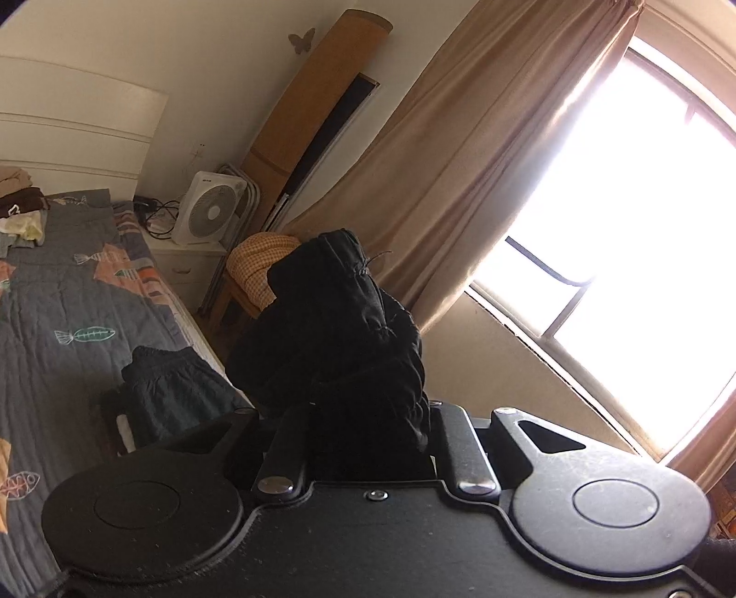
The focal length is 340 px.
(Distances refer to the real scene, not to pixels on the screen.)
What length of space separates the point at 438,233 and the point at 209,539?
115.1 centimetres

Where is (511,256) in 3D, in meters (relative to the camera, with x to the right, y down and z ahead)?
(0.477, -0.162, 1.136)

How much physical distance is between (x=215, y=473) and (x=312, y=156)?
1.531 m

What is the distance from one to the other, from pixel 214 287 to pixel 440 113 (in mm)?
1239

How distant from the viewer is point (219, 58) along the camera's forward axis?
1.073m

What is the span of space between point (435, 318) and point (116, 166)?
135.5 cm

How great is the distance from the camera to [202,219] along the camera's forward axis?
4.190 feet

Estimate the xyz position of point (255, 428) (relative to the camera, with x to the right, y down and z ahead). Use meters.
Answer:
(-0.033, 0.035, 0.086)

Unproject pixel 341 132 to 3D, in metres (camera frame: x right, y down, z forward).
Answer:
(-0.145, -0.738, 1.357)

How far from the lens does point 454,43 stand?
3.560ft

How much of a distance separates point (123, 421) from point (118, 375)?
0.176 meters

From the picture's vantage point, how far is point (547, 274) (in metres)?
1.093

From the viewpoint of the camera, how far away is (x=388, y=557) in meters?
0.045

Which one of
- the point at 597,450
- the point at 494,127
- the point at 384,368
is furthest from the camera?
the point at 494,127

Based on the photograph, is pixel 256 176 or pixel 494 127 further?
pixel 256 176

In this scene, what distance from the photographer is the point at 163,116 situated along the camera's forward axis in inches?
41.43

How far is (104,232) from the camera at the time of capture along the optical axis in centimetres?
89.6

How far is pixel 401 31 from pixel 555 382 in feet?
5.217

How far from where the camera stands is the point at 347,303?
9.8 centimetres

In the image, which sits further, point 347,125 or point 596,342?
point 347,125

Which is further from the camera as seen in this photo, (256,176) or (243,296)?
(256,176)

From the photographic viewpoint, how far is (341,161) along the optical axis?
4.518ft

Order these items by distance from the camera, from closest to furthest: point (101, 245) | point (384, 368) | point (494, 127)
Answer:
1. point (384, 368)
2. point (101, 245)
3. point (494, 127)
